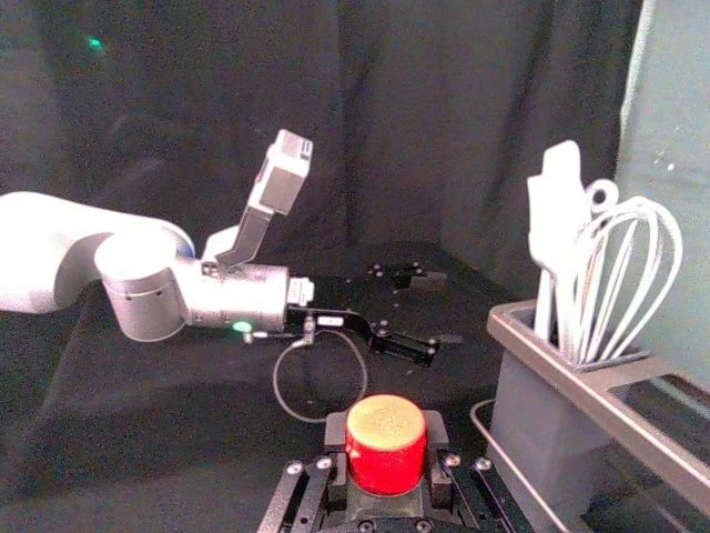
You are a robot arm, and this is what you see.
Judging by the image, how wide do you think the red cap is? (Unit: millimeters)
25 millimeters
